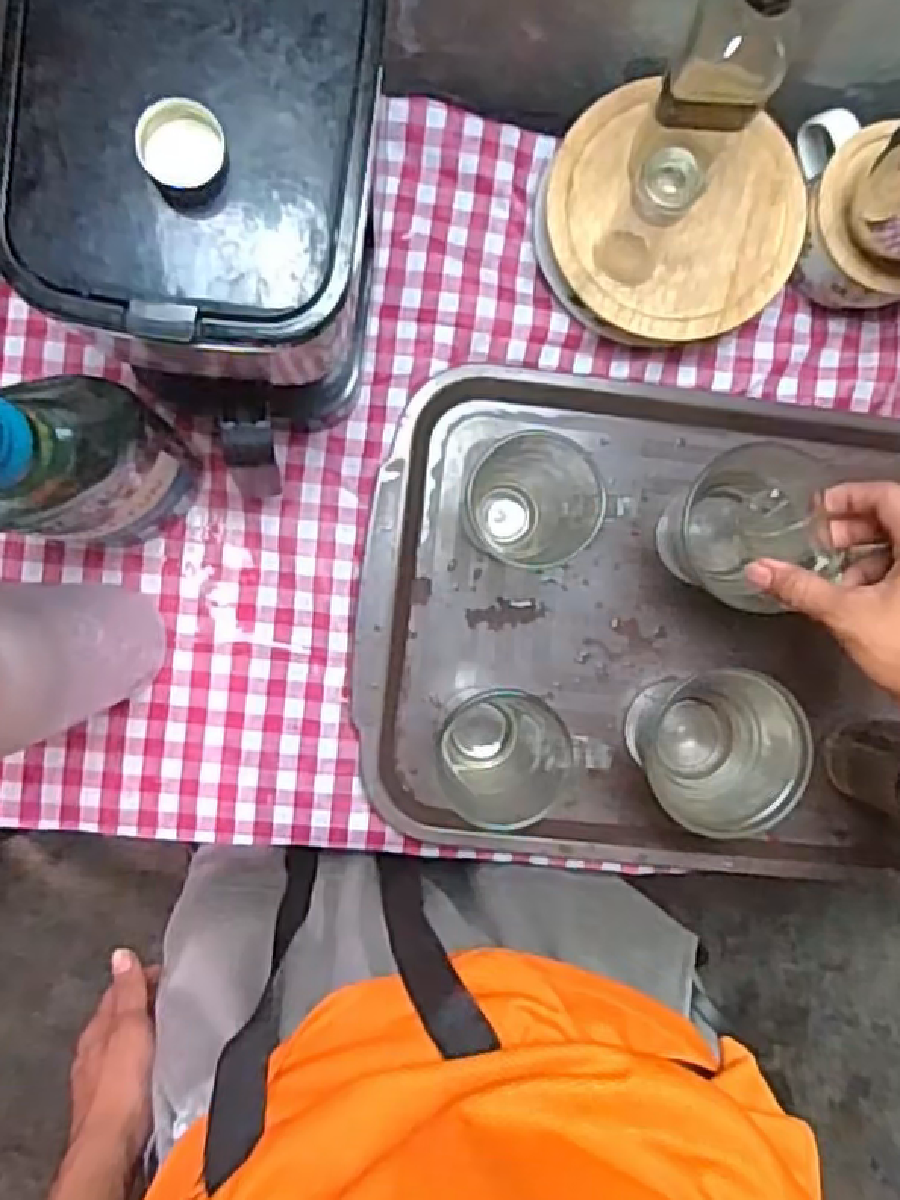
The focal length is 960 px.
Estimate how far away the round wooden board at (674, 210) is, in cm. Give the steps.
Opposite edges: (658, 77), (659, 345)
True size: about 16.2 cm
Size in the image = sqrt((659 - 658)^2 + (345 - 77)^2) = 268 px
Depth = focal length * true size / size in the image = 960 * 16.2 / 268 = 58.0 cm
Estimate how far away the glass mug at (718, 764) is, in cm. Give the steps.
Opposite edges: (628, 752), (814, 752)
True size: about 11.7 cm
Size in the image = 814 - 628 = 186 px
Depth = focal length * true size / size in the image = 960 * 11.7 / 186 = 60.4 cm
